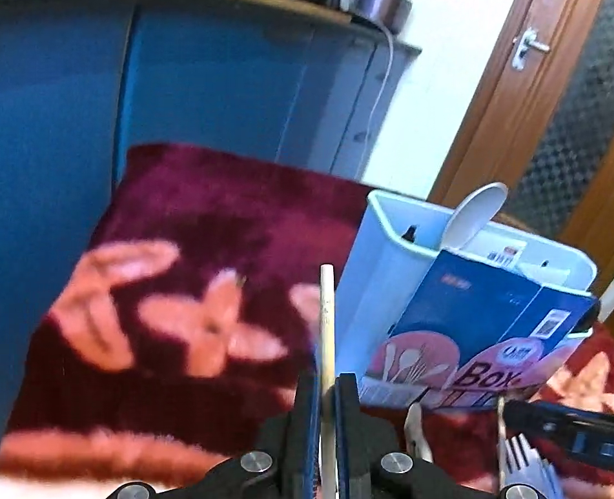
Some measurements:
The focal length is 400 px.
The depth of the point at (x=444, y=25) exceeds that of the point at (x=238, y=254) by 95.6 centimeters.
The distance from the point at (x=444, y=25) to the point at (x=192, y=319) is 148.4 centimeters.
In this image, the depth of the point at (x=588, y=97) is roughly 110.1 centimeters.
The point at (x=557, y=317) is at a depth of 19.8 centimeters.
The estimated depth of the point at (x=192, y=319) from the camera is 25.9 centimeters.
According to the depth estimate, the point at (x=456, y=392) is 23.1 centimeters from the camera.
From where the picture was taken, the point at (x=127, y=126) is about 50.7 centimeters away.
